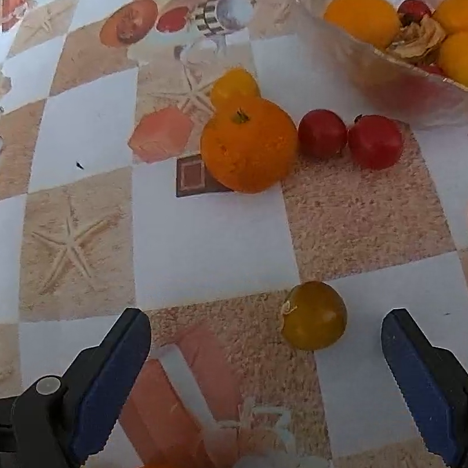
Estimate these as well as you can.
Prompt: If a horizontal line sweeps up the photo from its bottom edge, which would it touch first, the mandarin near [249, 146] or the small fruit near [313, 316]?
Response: The small fruit

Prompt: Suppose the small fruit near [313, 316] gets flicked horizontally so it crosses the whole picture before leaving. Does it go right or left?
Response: Left

